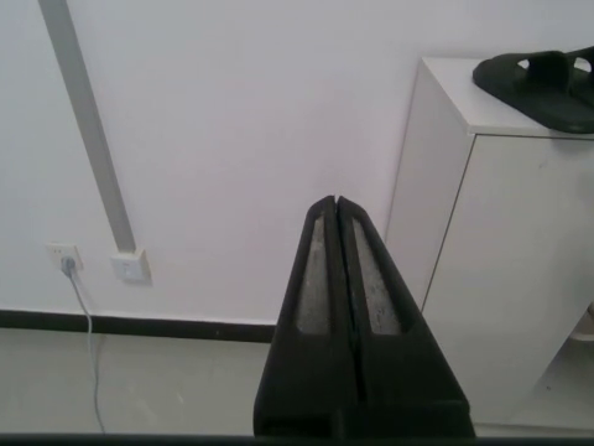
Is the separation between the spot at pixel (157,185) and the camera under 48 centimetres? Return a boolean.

False

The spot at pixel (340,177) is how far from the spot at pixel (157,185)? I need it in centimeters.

40.0 centimetres

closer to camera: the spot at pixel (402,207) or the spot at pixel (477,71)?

The spot at pixel (477,71)

